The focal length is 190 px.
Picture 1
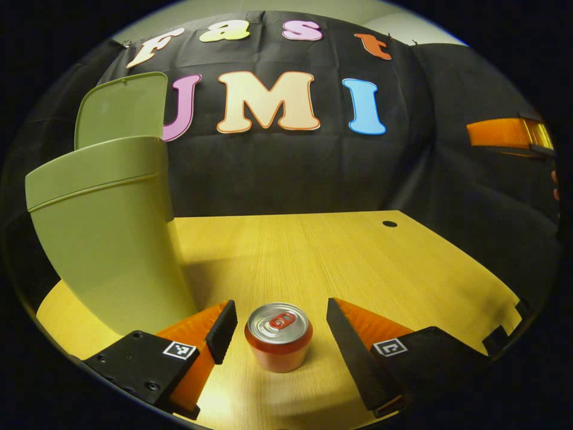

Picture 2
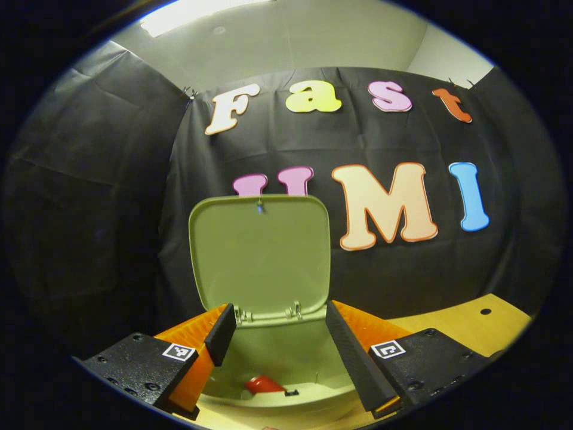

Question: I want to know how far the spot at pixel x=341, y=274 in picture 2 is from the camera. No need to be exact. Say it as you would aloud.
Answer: Fifty-eight centimetres.

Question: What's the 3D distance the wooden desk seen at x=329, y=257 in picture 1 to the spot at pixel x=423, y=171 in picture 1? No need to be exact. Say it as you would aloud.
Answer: Fifty-seven centimetres.

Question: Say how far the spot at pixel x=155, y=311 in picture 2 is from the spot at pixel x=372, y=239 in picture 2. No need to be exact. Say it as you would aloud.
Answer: Ninety-two centimetres.

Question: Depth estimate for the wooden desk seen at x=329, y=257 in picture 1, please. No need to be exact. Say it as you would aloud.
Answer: Forty-five centimetres.

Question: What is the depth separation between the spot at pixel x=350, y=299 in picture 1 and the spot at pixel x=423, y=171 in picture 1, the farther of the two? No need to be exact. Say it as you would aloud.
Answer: Twenty-nine centimetres.

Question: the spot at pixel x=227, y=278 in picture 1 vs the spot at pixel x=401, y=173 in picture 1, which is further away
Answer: The spot at pixel x=401, y=173 in picture 1.

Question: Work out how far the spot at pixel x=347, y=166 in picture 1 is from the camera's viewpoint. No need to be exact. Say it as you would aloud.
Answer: Sixty-four centimetres.

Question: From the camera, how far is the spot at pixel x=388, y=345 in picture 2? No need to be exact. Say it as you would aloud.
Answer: Six centimetres.

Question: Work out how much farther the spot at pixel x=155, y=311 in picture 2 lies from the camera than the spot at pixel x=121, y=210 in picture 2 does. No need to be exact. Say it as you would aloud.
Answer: Ten centimetres.

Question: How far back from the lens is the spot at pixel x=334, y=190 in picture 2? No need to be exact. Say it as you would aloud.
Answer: Fifty-nine centimetres.

